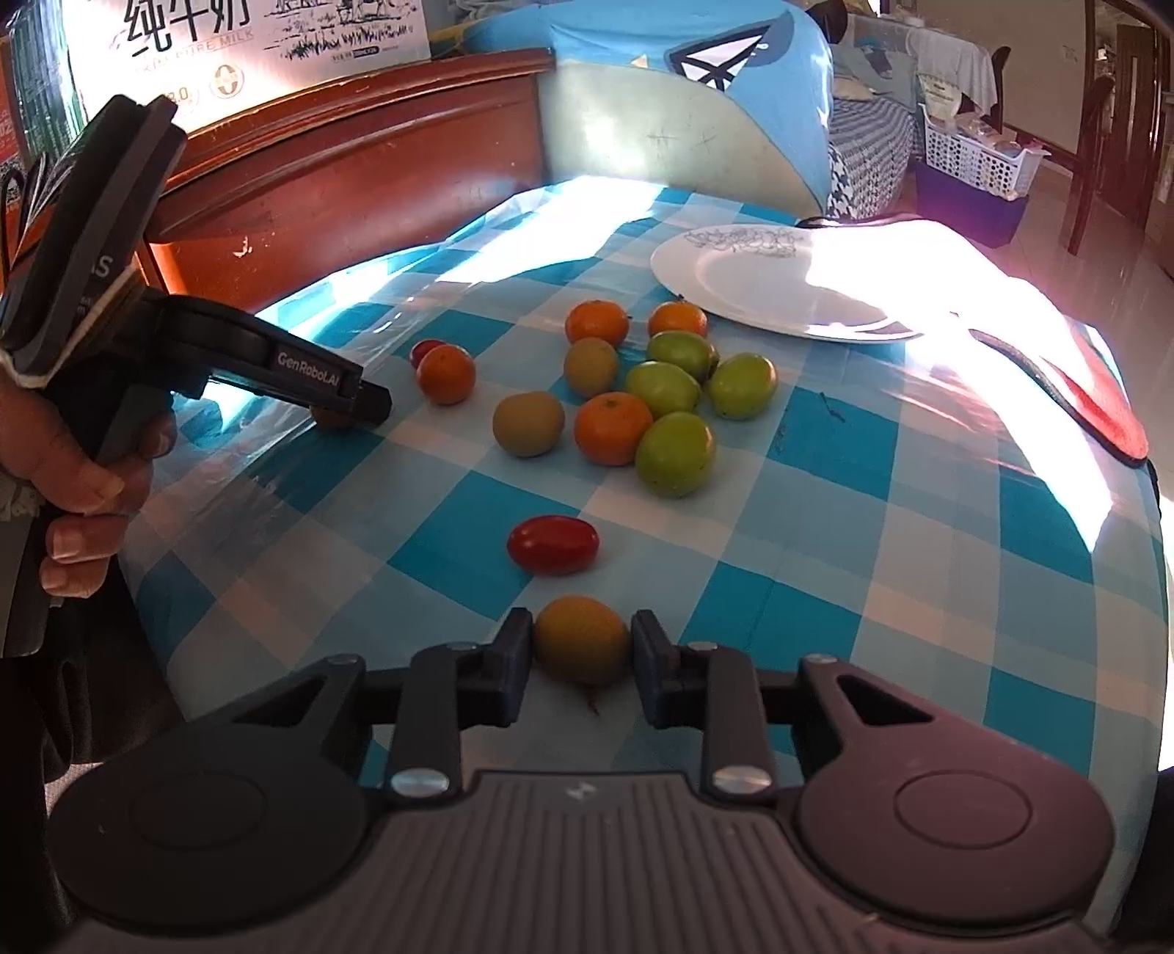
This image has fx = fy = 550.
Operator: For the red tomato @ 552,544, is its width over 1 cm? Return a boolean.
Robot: True
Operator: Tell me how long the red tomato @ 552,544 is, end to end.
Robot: Approx. 3.2 cm
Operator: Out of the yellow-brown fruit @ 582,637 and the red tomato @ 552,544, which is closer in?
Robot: The yellow-brown fruit
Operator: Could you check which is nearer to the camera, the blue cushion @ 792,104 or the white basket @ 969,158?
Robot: The blue cushion
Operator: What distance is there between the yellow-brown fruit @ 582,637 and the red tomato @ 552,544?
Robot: Approx. 5.6 cm
